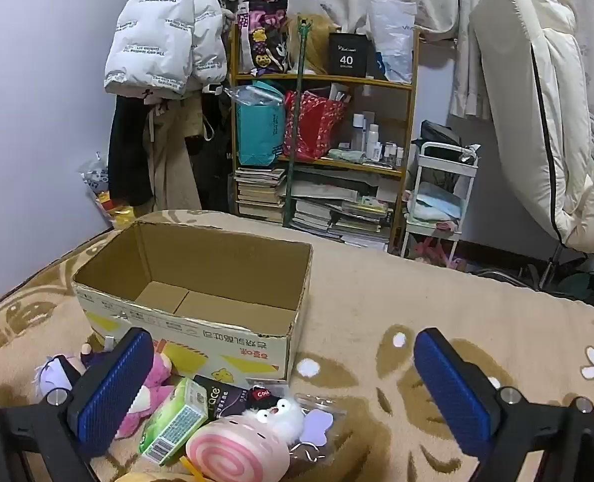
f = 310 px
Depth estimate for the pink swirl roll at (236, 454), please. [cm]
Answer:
19 cm.
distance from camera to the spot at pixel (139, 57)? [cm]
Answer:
Approximately 72 cm.
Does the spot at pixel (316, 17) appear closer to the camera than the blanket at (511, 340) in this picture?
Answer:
No
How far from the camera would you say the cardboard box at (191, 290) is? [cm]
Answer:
The depth is 42 cm.
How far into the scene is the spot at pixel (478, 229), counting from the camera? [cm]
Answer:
About 130 cm.
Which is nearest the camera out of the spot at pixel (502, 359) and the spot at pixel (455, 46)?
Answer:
The spot at pixel (502, 359) is nearer the lens.
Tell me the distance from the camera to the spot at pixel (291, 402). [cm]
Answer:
Somewhere near 26 cm.
